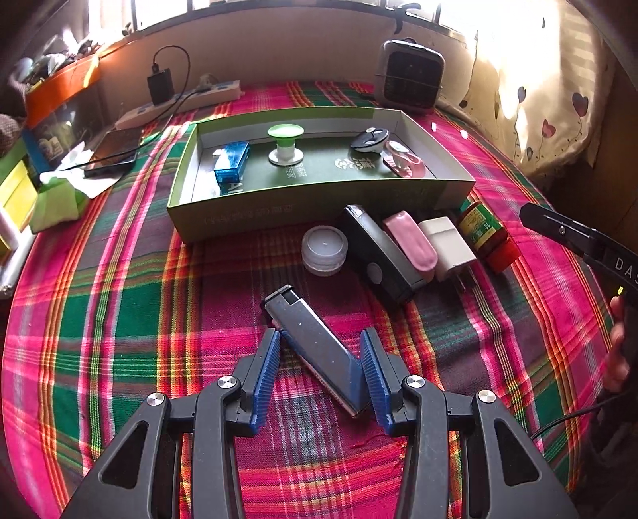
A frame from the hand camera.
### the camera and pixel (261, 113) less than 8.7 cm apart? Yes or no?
no

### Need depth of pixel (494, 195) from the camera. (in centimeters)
That's 22.6 cm.

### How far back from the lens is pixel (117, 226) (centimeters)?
The camera is 16.8 cm from pixel (117, 226).

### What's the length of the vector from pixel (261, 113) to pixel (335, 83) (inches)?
Around 13.4 in, point to point.

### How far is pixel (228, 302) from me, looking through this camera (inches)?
About 5.4 in from the camera.

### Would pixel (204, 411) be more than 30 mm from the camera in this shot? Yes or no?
yes

